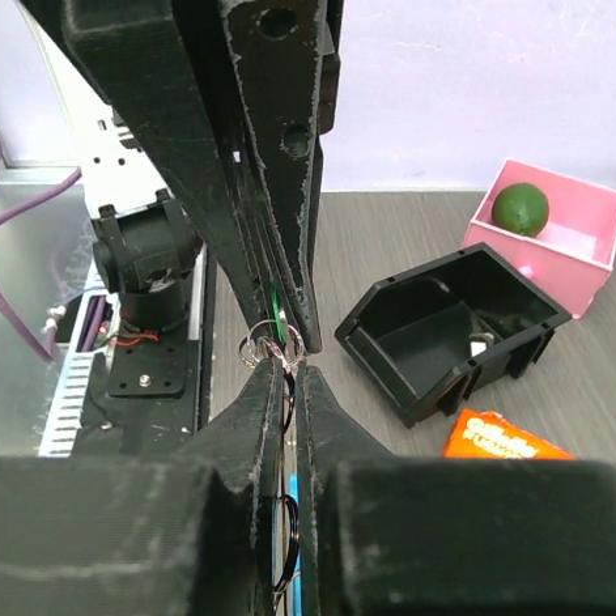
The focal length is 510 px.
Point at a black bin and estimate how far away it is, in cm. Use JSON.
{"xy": [415, 330], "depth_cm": 54.0}
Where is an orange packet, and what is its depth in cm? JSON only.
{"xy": [484, 434], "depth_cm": 43.6}
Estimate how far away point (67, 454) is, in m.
0.426
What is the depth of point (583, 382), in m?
0.507
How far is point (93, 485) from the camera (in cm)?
3.3
